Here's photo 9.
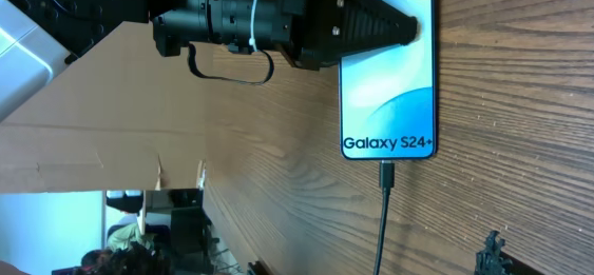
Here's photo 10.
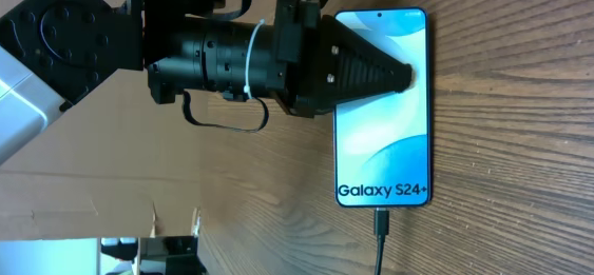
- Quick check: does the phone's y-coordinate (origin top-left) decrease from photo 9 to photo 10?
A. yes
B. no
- B
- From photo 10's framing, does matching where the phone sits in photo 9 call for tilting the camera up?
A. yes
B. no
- B
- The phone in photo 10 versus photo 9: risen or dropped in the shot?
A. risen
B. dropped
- B
